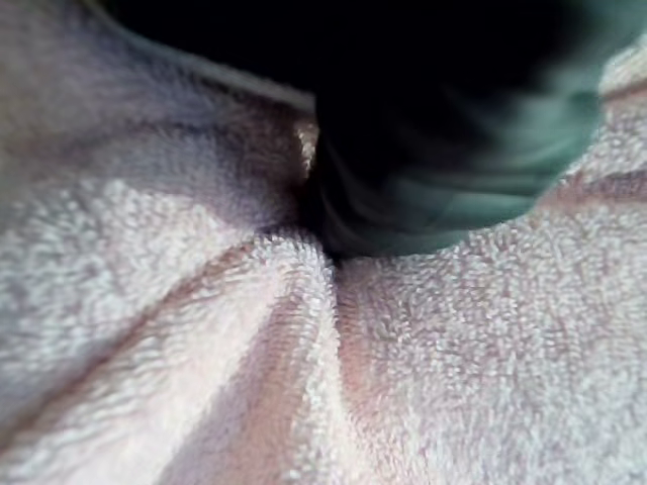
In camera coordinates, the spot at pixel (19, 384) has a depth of 54 millimeters.
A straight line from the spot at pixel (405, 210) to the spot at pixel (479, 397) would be 49 millimeters long.
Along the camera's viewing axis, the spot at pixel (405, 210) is 76 millimeters out.
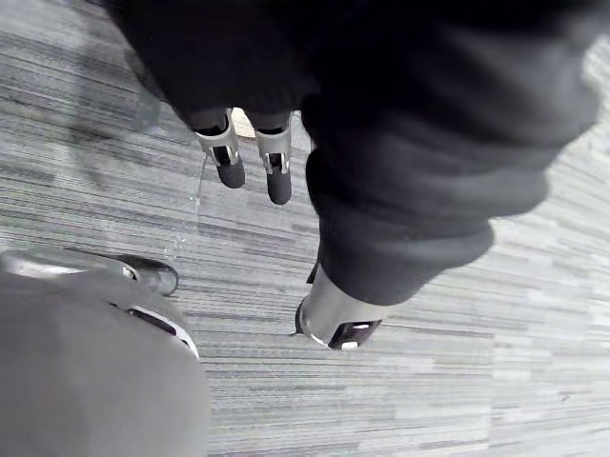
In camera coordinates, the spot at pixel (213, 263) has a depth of 590 millimeters.
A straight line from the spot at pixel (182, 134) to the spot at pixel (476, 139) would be 627 millimeters long.
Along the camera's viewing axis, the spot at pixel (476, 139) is 62 millimeters out.
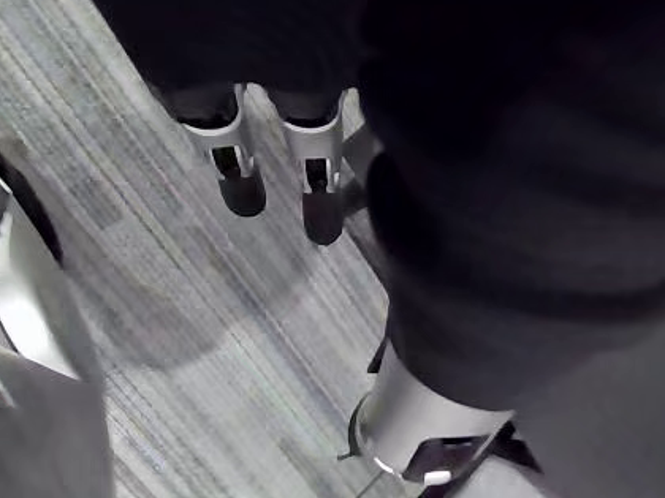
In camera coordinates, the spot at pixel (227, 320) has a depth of 655 millimeters.
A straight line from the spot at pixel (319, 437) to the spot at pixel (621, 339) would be 665 millimeters long.
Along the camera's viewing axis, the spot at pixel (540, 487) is 550 millimeters out.
